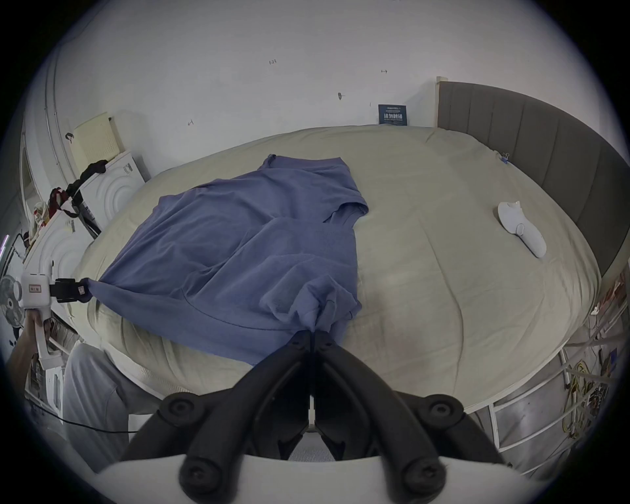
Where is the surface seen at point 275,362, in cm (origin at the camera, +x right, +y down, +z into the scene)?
(-1.8, 5.0, 7.3)

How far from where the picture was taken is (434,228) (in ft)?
0.82

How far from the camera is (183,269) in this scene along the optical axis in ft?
0.79

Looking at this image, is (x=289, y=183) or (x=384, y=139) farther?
(x=384, y=139)

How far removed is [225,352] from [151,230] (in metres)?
0.40

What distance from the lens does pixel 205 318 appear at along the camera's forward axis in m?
0.18

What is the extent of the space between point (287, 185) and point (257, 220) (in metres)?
0.11

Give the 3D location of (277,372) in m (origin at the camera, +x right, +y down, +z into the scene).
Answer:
(-0.016, 0.050, 0.066)

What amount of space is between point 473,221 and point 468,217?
1.4cm

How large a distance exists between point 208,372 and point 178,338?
0.05 m

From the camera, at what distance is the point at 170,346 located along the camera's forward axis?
17.3 centimetres

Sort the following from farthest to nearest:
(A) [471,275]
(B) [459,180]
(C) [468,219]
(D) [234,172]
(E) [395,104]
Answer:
1. (E) [395,104]
2. (D) [234,172]
3. (B) [459,180]
4. (C) [468,219]
5. (A) [471,275]

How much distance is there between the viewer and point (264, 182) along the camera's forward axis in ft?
1.30

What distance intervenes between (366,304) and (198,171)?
882 millimetres

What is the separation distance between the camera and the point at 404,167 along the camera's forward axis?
0.38 meters

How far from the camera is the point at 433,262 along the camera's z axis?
0.21 metres

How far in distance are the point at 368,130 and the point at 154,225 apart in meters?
0.86

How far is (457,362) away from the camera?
12.7cm

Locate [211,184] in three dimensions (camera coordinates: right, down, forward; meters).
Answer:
(-0.281, -0.184, 0.434)

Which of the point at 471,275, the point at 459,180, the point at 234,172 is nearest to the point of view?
the point at 471,275

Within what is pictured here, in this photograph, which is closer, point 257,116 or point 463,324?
point 463,324

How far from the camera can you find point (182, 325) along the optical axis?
0.17 m

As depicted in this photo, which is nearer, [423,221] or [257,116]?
[423,221]
